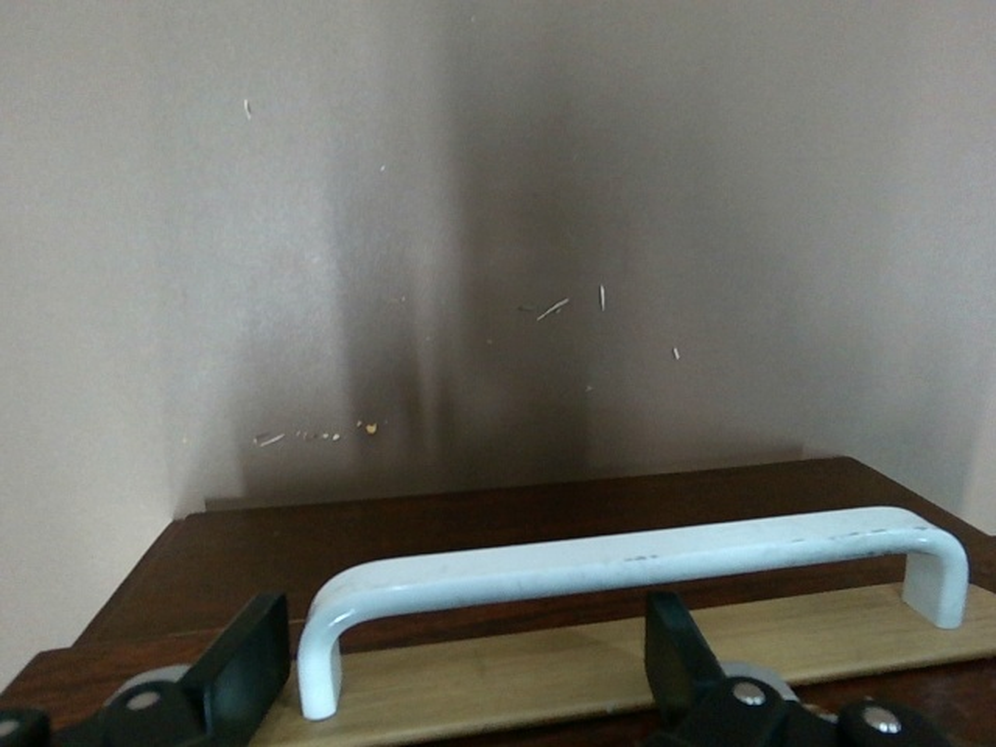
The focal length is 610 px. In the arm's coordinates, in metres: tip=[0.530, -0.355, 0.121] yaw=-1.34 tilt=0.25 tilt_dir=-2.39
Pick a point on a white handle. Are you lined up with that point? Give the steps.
White handle: pixel (375, 590)
Spot straight below the gripper: (465, 608)
Error right in the image ≈ -0.019 m
Error up in the image ≈ 0.030 m
Image right, in the arm's axes = (cos(yaw), sin(yaw)) = (cos(-1.34), sin(-1.34)) = (0.229, -0.973)
Image up, in the arm's axes = (-sin(yaw), cos(yaw)) = (0.973, 0.229)
Move = error right × image right + error up × image up = -0.019 × (0.229, -0.973) + 0.030 × (0.973, 0.229) = (0.025, 0.025) m
Target = tip + move = (0.530, -0.355) + (0.025, 0.025) = (0.555, -0.330) m
Length of the move = √(0.025² + 0.025²) = 0.035 m
Lined up (within 0.02 m)? 0.035 ≥ 0.02, so no
